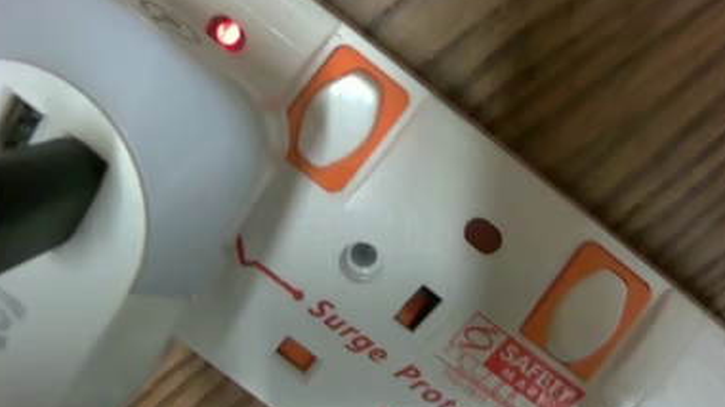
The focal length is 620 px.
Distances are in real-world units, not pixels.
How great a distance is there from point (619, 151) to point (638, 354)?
0.04 meters

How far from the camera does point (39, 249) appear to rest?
0.221 feet

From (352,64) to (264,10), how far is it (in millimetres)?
17

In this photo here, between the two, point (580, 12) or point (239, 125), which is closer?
point (239, 125)

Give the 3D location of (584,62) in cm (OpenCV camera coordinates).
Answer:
(4.2, -2.6, 12.0)

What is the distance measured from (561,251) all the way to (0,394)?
0.291 feet

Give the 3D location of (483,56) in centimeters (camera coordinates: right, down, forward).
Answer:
(2.3, -2.8, 12.2)

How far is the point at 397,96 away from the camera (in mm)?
104

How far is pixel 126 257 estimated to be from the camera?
7.4 centimetres

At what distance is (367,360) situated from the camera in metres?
0.11

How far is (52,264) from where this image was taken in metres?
0.08

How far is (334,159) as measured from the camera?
0.10 metres

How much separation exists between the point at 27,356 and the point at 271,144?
4.3 cm

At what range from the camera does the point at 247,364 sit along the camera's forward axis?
11.4 centimetres

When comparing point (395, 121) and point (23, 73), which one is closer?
point (23, 73)

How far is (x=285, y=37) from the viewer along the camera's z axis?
0.337ft

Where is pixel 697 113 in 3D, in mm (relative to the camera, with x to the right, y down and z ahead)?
(63, -17, 120)

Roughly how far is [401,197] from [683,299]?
0.172 ft

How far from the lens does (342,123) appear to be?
103 mm

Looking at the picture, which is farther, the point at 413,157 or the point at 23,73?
the point at 413,157

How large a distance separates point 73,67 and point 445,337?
72 mm
